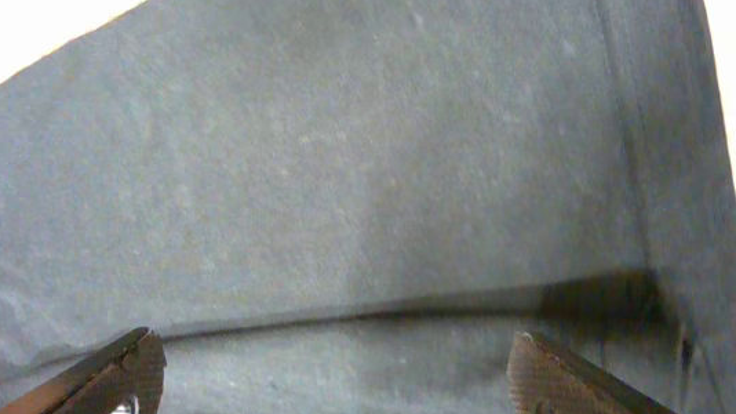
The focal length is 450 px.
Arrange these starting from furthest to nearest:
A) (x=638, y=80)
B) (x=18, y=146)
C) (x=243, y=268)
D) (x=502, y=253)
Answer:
(x=18, y=146) > (x=243, y=268) > (x=502, y=253) > (x=638, y=80)

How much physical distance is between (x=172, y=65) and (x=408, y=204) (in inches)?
4.87

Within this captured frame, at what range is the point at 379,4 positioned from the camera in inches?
6.13

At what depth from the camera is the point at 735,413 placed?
0.147 m

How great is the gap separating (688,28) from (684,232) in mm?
59

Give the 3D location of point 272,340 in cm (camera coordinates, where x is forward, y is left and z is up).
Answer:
(20.2, 4.3, -6.0)

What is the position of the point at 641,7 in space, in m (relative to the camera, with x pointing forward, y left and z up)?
(0.131, -0.078, 0.057)

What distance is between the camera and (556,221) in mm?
152

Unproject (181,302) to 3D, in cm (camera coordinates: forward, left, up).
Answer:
(21.3, 9.1, -4.7)

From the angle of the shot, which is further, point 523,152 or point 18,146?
point 18,146

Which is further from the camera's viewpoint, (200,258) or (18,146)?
(18,146)

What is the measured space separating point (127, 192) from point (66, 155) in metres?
0.049

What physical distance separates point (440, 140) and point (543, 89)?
0.120 ft

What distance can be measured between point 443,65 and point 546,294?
0.086m

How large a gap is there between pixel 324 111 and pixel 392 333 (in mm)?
92

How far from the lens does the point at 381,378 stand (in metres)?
0.186

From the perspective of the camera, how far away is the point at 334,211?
18.0 centimetres

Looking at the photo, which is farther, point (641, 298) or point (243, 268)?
point (243, 268)

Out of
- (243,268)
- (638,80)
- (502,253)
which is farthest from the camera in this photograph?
(243,268)

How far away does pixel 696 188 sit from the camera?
0.138 meters

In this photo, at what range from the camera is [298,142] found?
180 mm

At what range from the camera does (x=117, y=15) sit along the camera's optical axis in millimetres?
198

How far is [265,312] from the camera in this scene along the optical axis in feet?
0.651
